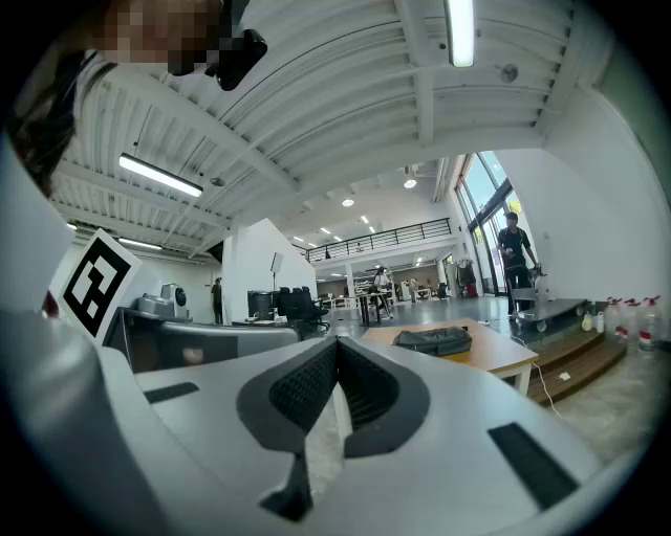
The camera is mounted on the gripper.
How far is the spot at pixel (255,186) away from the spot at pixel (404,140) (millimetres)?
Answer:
It's about 2289 mm.
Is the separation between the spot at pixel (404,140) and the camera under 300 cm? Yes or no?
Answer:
Yes.
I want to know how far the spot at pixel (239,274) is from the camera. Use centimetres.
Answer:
278.2 cm.
